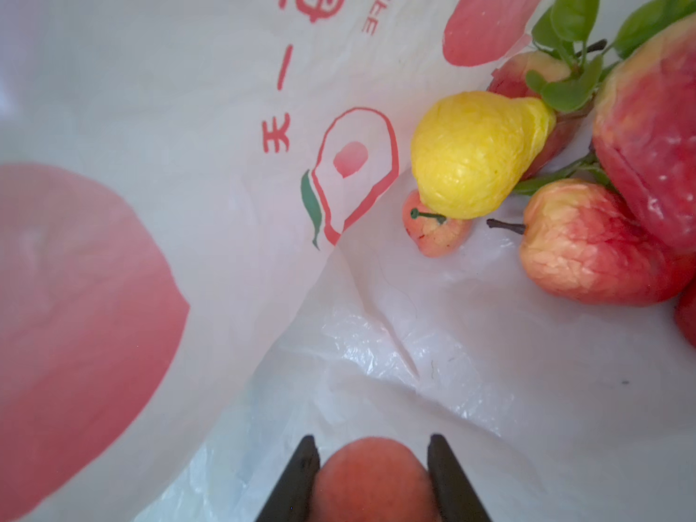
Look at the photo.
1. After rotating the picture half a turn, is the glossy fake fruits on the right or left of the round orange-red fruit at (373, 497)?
left
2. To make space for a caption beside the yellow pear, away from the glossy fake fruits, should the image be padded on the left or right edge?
left
